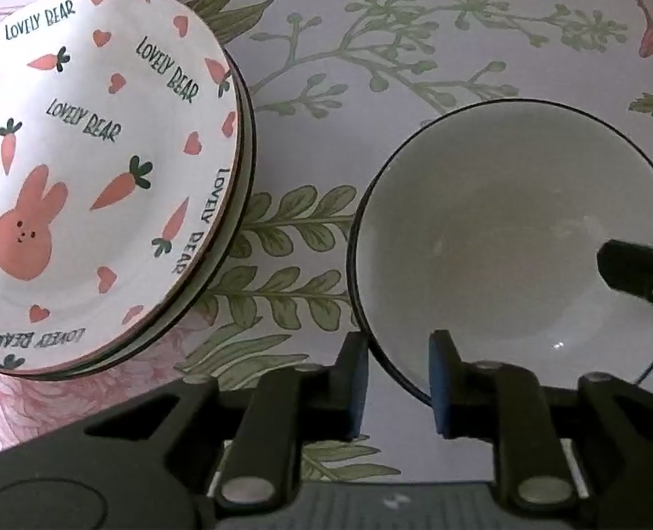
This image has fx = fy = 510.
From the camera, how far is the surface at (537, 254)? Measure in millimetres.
The surface at (537, 254) sits about 176mm away.

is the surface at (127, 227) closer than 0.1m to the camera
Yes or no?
no

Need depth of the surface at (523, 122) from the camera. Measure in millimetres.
167mm.

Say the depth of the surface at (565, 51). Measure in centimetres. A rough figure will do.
Estimated at 27cm.

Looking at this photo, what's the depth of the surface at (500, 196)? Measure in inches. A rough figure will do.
Maybe 7in.

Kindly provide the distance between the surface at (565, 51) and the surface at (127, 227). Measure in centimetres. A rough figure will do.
My estimate is 28cm.

